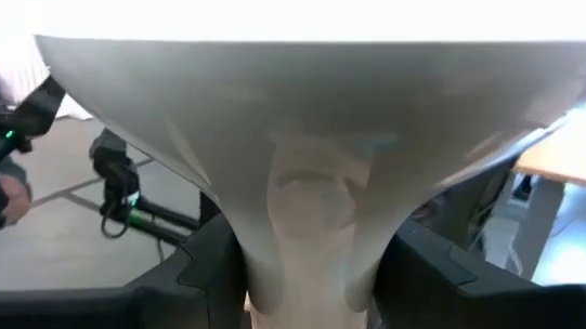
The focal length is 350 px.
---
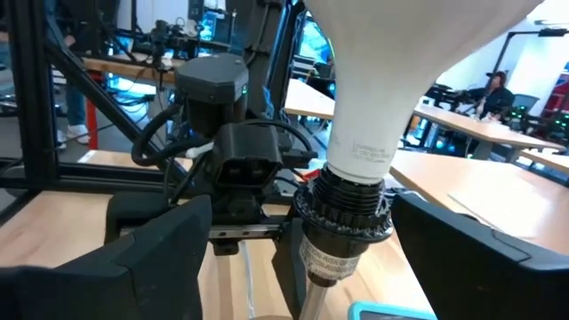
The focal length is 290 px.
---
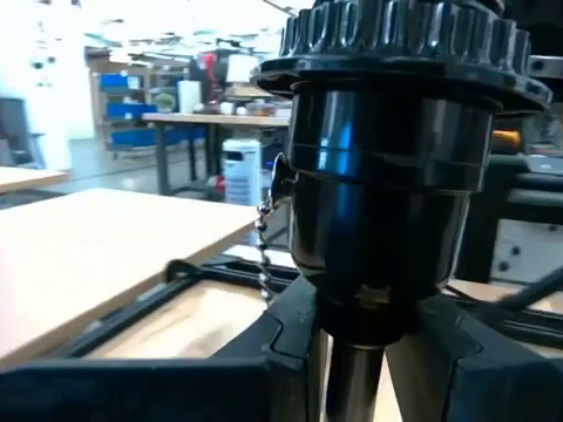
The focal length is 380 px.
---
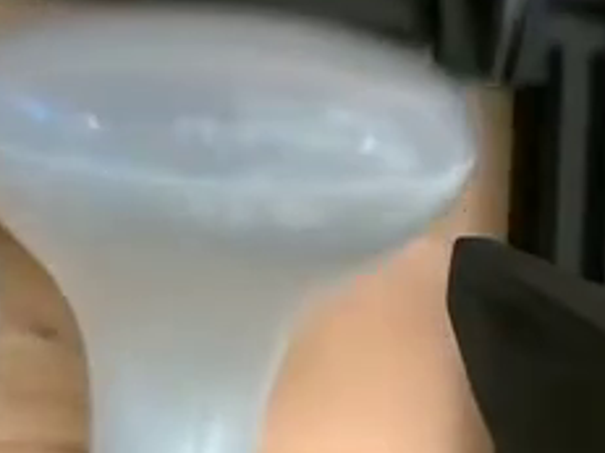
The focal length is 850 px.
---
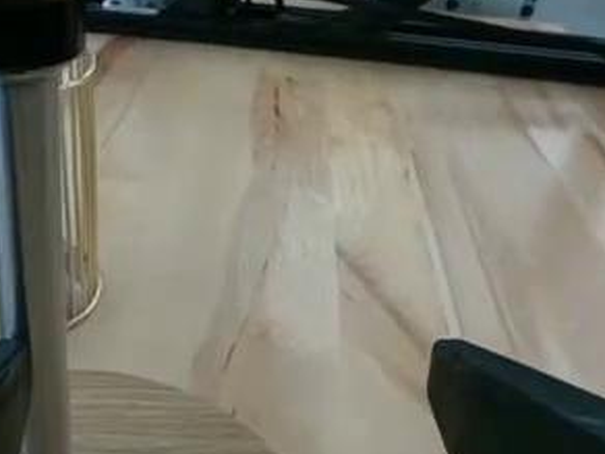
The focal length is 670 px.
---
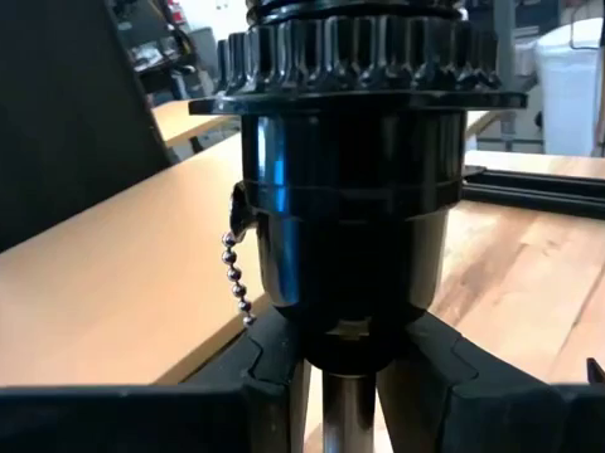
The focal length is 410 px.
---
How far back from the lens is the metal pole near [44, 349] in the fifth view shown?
4.1 in

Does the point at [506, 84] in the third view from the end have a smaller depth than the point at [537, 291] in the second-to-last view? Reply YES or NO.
YES

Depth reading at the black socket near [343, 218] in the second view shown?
5.8 in

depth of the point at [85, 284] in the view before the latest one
10.4 in

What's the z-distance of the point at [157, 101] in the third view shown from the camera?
114.7 in

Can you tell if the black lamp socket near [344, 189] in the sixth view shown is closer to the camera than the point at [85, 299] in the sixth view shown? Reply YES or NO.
YES

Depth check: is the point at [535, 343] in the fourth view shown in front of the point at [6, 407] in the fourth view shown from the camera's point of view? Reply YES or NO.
YES

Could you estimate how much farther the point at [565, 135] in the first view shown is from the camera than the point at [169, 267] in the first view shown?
79.1 in

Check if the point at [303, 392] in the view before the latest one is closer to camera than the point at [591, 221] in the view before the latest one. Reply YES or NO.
YES

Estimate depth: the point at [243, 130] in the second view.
8.0 in

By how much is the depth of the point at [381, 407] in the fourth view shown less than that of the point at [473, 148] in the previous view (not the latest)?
8.9 in

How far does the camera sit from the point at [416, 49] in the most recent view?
2.4 in

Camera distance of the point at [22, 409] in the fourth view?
8.3 in

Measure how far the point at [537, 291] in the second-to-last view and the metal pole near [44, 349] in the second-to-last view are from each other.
10.9 in

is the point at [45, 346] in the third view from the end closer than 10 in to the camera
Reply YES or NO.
YES

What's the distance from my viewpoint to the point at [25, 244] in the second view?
15.4 in

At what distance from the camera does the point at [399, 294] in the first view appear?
3.3 in

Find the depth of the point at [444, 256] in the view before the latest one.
13.7 in

